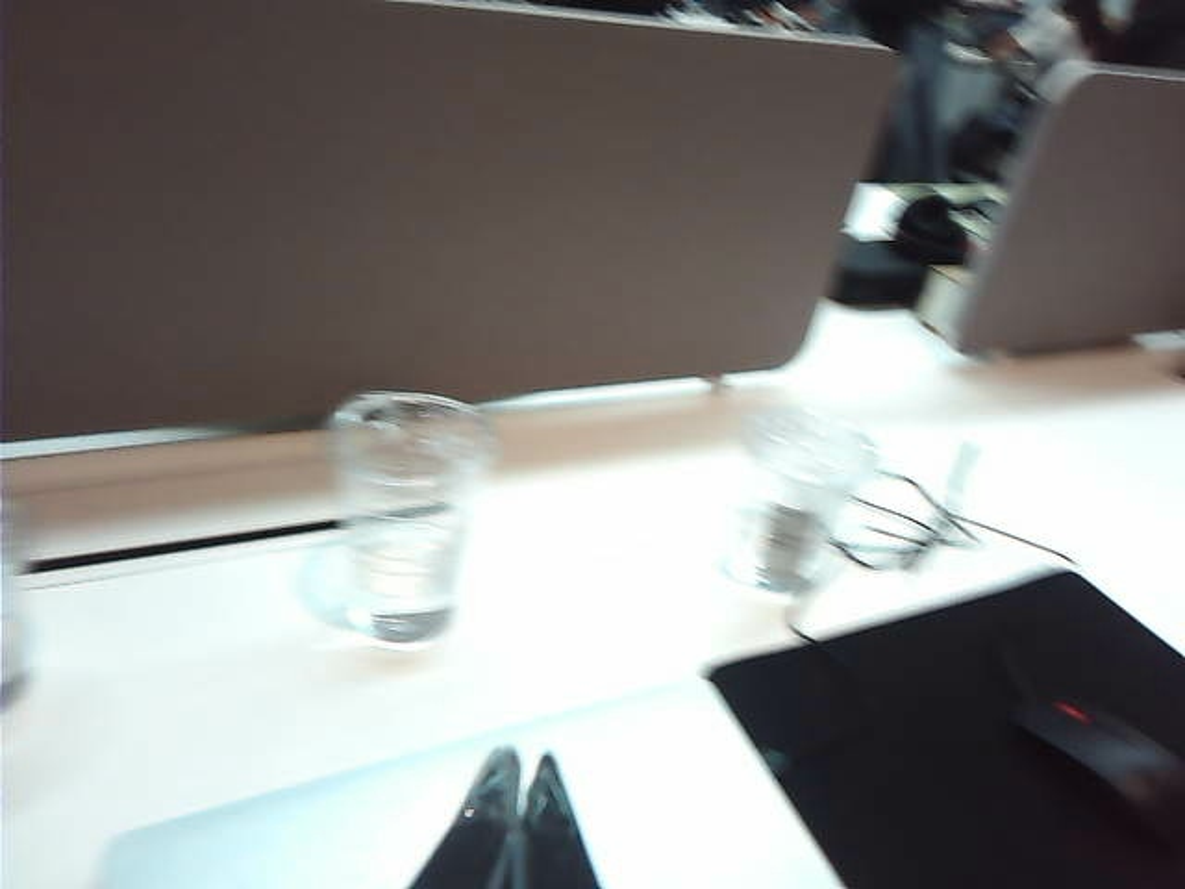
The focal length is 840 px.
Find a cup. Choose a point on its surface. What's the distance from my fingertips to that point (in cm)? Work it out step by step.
Where the fingertips would meet: at (526, 783), depth ≈ 9.5 cm
Cup: at (413, 452), depth ≈ 47.2 cm
Ahead = object depth - fingertip depth = 47.2 - 9.5 = 37.7 cm
Right of the fingertips ≈ -10.0 cm
Down from the fingertips ≈ -3.5 cm
Total distance = sqrt(ahead^2 + right^2 + down^2) = sqrt(37.7^2 + (-10.0)^2 + (-3.5)^2) = 39.2 cm
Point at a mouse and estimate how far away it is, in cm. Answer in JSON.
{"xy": [1141, 769], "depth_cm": 49.4}
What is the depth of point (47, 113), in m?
0.515
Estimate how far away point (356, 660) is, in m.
0.527
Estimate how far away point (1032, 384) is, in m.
1.006
